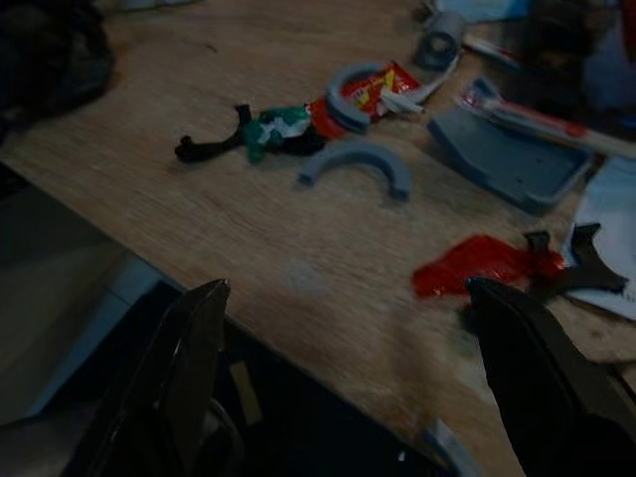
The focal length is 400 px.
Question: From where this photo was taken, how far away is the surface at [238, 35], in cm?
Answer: Maybe 35.9 centimeters.

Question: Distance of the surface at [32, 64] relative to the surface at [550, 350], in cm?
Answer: My estimate is 37.3 centimeters.

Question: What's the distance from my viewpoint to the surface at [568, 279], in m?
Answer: That's 0.171 meters.

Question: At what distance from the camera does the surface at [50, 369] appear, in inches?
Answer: The surface at [50, 369] sits about 34.3 inches away.

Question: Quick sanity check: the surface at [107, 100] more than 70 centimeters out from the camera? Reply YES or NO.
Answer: NO

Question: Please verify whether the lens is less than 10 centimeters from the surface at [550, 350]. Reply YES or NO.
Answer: YES

